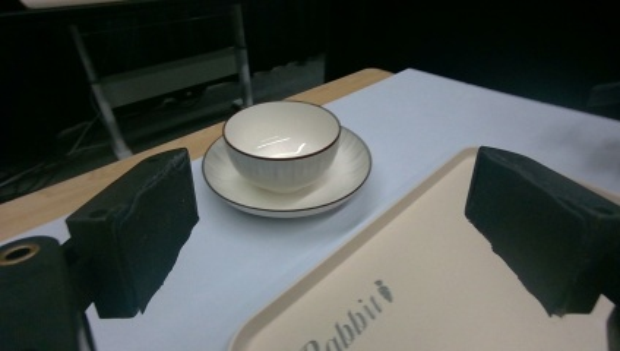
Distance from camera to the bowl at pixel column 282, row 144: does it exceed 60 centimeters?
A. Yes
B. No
B
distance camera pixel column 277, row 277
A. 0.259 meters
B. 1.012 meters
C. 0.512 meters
A
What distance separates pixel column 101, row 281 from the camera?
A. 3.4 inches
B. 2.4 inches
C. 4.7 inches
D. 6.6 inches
B
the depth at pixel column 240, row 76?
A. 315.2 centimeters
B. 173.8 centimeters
B
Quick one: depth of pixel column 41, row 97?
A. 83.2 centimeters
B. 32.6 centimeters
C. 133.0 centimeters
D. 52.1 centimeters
C
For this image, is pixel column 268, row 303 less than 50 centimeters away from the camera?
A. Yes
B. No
A
